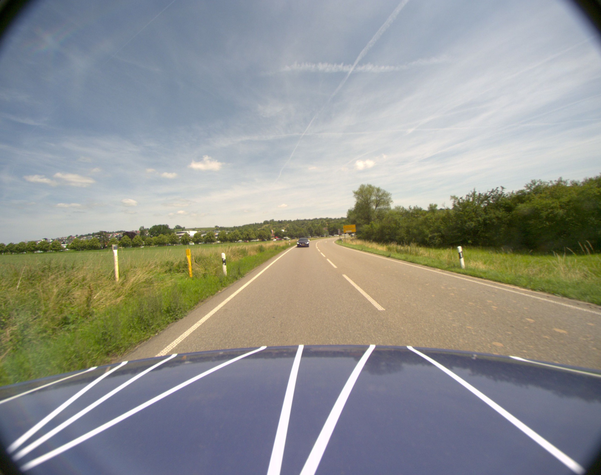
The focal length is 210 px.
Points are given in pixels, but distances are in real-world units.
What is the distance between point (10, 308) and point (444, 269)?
1273cm

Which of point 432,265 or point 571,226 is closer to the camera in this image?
point 432,265

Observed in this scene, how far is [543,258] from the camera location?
15.1 m

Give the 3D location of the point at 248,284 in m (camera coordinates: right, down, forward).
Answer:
(-1.96, 1.64, 7.79)

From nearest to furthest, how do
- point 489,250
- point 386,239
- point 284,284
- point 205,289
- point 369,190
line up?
point 205,289
point 284,284
point 489,250
point 386,239
point 369,190

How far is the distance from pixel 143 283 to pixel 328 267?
8060mm

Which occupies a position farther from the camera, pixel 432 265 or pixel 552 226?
pixel 552 226

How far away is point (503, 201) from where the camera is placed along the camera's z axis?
71.9 ft

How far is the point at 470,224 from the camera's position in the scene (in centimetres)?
2326

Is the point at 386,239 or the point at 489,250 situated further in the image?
the point at 386,239

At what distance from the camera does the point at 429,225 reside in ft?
101

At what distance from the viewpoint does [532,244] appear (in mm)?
19156

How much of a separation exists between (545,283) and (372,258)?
8.46 m

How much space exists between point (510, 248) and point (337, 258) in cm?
1811

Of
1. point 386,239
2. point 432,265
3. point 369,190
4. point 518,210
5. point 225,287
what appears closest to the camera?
point 225,287

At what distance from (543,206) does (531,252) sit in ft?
13.4

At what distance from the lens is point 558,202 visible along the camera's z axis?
16.0 meters

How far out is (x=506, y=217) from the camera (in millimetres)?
20574

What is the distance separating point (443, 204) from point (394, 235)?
449 inches

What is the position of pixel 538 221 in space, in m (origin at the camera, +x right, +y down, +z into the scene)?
(18.62, -1.42, 16.64)

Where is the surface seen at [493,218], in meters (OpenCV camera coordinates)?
(19.92, -2.22, 21.86)

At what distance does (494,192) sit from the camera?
2425 cm

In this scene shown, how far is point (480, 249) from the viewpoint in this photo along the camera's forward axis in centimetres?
2070
